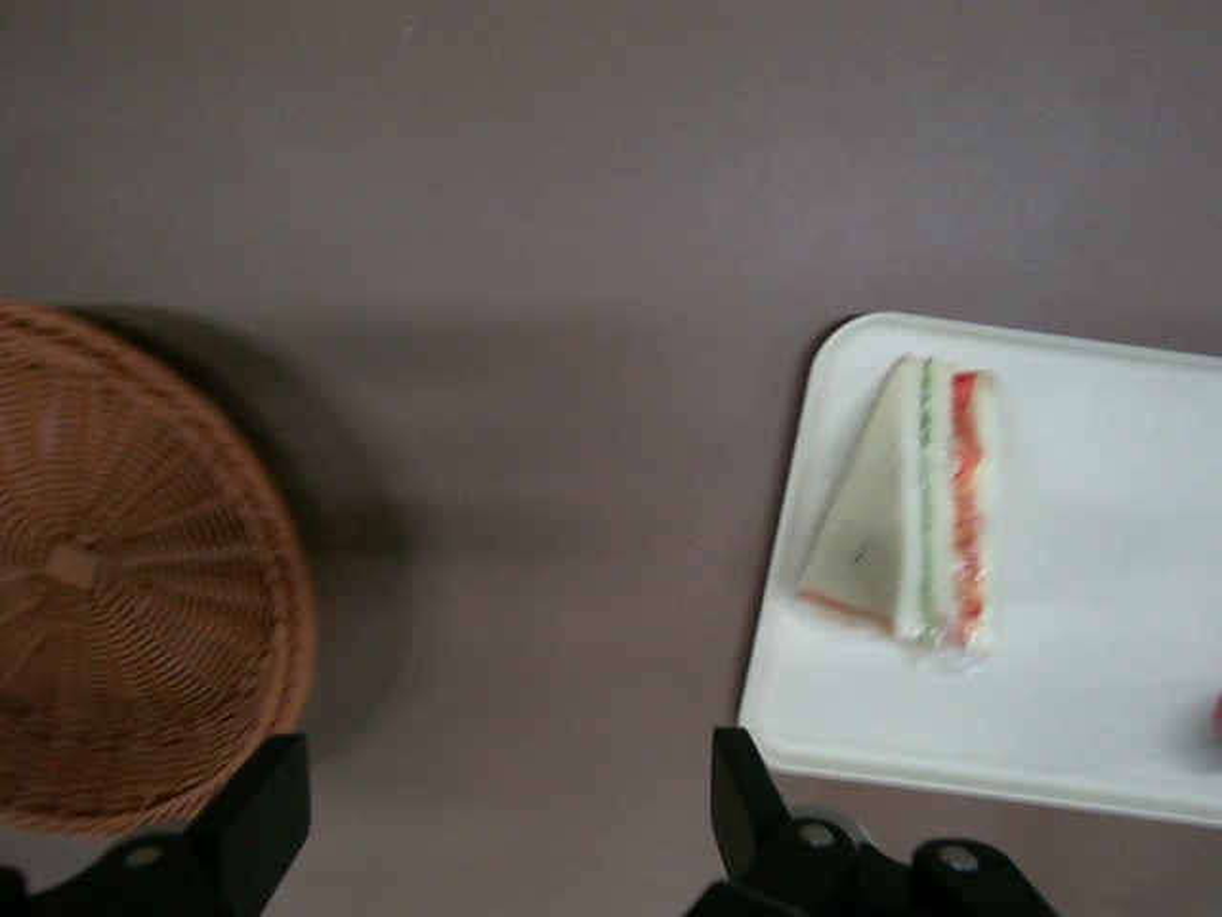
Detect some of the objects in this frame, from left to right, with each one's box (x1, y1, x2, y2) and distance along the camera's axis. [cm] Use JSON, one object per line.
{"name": "brown wicker basket", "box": [0, 304, 317, 833], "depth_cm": 40.2}
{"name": "white tray", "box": [741, 313, 1222, 825], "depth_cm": 41.6}
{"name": "sandwich", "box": [800, 355, 997, 653], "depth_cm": 37.8}

